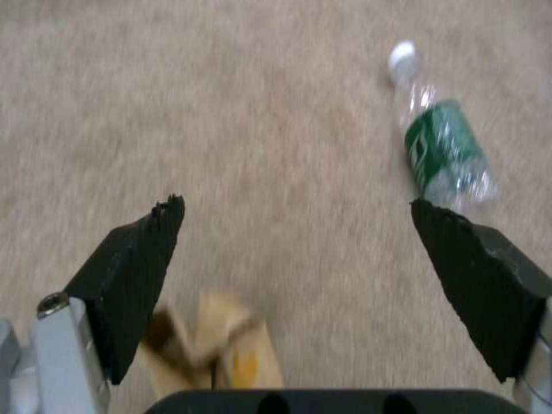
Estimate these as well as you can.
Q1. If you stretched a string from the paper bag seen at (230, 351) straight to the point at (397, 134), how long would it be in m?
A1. 0.271

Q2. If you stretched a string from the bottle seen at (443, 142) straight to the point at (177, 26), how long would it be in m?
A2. 0.288

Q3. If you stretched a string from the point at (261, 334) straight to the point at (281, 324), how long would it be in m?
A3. 0.064

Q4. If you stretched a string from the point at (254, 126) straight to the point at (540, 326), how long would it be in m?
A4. 0.241

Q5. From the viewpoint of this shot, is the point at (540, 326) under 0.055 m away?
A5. no

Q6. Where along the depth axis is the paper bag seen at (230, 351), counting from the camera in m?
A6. 0.144

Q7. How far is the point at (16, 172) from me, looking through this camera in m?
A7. 0.210

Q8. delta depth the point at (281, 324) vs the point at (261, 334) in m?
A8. 0.061

